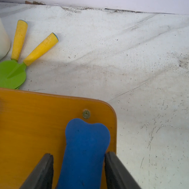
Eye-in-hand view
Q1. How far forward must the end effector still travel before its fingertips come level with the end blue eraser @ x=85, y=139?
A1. 7 mm in the pointing direction.

